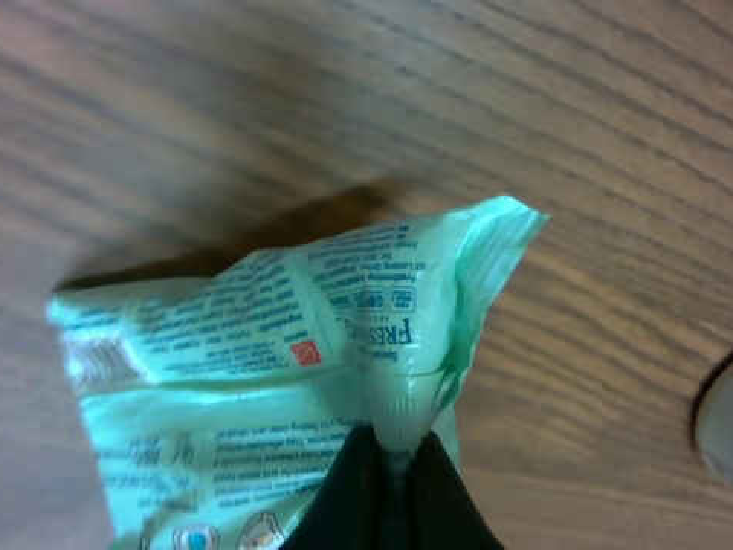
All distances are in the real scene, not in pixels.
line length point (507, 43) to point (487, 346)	96 mm
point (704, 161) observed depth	157 mm
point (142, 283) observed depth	139 mm
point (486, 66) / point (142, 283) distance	112 mm
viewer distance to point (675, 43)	142 mm
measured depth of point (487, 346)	169 mm
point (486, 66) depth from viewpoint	137 mm
